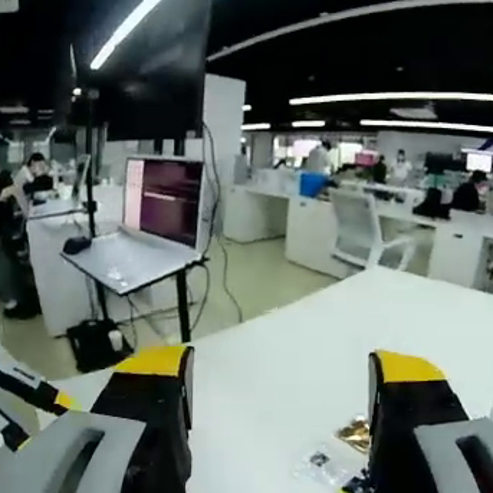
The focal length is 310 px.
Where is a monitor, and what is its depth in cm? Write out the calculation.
Position in the image: (163, 190)
Edge pixels: (164, 158), (164, 237)
Size in pixels = 237 - 158 = 79 px
Real size ≈ 21.1 cm
Distance from the camera = focal length × real size / size in pixels = 310 × 21.1 / 79 = 82.8 cm
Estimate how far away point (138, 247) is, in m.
0.74
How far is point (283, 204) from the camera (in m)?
4.09
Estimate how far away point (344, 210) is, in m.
2.08
